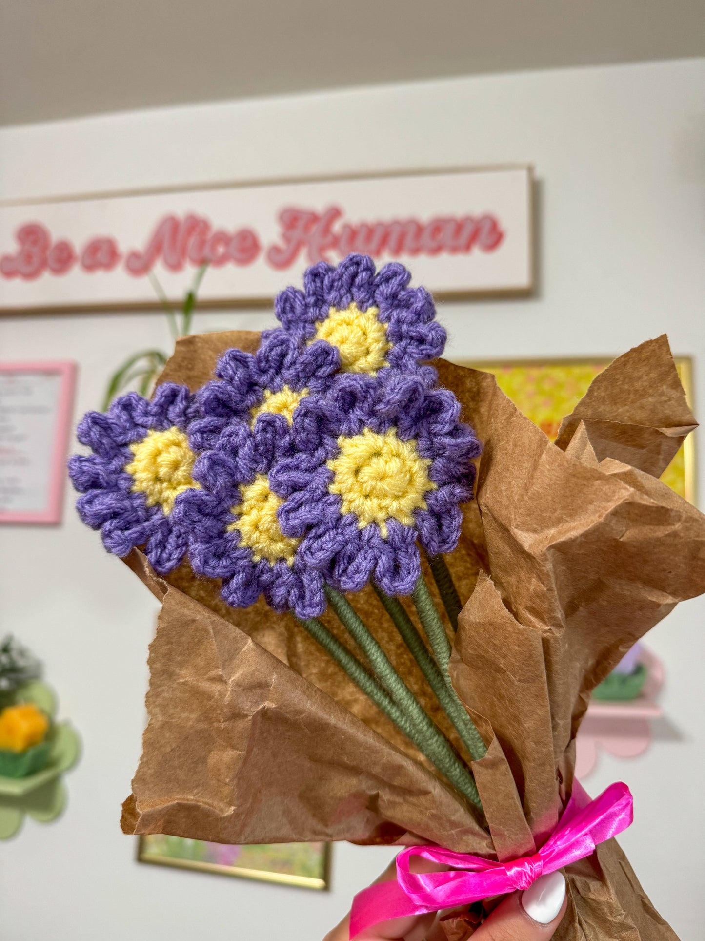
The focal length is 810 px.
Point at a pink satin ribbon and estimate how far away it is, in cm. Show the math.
Location: (491, 873)
Edge pixels: (350, 921), (632, 808)
Size in the image = sqrt((632 - 350)^2 + (921 - 808)^2) = 304 px
True size ≈ 12.9 cm
Distance from the camera = focal length * true size / size in the image = 810 * 12.9 / 304 = 34.4 cm
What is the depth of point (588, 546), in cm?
29.9
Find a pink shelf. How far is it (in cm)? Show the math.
Location: (619, 722)
Edge pixels: (575, 773), (663, 669)
Size in the image = sqrt((663 - 575)^2 + (773 - 669)^2) = 136 px
True size ≈ 14.1 cm
Distance from the camera = focal length * true size / size in the image = 810 * 14.1 / 136 = 84.0 cm
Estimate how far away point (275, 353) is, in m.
0.330
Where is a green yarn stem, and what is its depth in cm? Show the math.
Location: (406, 702)
Edge pixels: (325, 585), (479, 807)
Size in the image = sqrt((479 - 325)^2 + (807 - 585)^2) = 270 px
True size ≈ 11.5 cm
Distance from the camera = focal length * true size / size in the image = 810 * 11.5 / 270 = 34.5 cm
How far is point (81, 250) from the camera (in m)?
1.040
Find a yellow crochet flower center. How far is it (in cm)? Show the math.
Location: (380, 478)
Edge pixels: (337, 443), (424, 509)
Size in the image = sqrt((424 - 337)^2 + (509 - 443)^2) = 109 px
True size ≈ 4.2 cm
Distance from the camera = focal length * true size / size in the image = 810 * 4.2 / 109 = 31.2 cm
